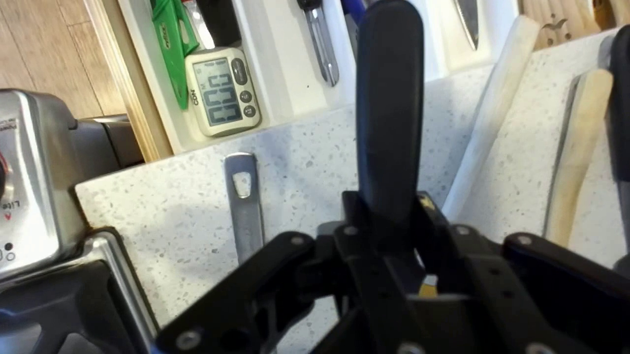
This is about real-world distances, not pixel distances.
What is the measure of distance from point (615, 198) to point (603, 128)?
64mm

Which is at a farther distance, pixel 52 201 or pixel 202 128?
pixel 202 128

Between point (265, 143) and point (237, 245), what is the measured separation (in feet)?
0.234

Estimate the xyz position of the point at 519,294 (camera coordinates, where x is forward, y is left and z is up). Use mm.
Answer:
(88, -49, -29)

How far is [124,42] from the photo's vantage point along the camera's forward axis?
28.7 cm

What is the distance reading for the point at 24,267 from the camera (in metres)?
0.195

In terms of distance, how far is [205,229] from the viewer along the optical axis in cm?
23.9

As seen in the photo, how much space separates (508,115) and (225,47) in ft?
0.868

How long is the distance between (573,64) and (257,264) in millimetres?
286

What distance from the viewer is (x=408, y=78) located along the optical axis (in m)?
0.134

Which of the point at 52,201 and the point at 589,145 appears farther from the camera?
the point at 589,145

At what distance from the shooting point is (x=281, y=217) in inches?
9.76

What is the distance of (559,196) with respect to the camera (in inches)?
11.17

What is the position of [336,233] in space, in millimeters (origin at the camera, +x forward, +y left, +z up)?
(125, -7, -19)

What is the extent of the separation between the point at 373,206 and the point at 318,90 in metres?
0.264

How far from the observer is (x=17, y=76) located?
1.006m

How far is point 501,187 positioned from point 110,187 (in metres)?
0.275

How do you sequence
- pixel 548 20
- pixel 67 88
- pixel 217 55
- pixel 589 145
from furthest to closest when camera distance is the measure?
pixel 67 88 > pixel 548 20 > pixel 217 55 > pixel 589 145

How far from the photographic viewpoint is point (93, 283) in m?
0.202

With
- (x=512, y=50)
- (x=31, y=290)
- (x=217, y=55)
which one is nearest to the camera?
(x=31, y=290)

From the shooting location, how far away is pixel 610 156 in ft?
0.966

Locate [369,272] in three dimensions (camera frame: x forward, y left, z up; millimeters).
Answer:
(97, -14, -25)

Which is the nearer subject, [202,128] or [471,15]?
[202,128]
